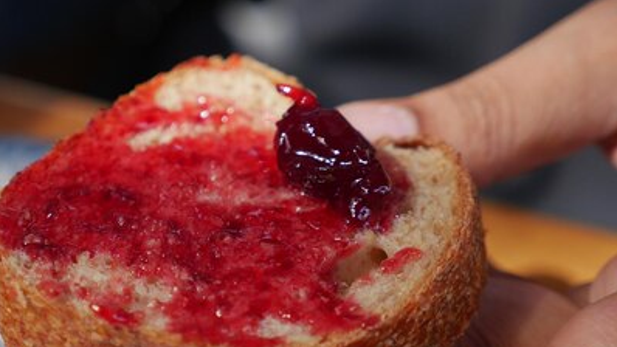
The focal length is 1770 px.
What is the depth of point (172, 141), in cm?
31.6
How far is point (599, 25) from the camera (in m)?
0.339
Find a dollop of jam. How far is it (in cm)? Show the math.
Pixel: (332, 160)
Edge pixels: (278, 87), (383, 220)
Span in pixels = √((383 - 278)² + (220 - 87)²) = 169 px
Actual span ≈ 2.8 cm
Distance from the camera = focal length · actual span / span in pixels = 1770 · 2.8 / 169 = 29.3 cm
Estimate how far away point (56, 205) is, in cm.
29.6
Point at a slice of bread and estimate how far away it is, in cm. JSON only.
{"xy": [219, 256], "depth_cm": 28.5}
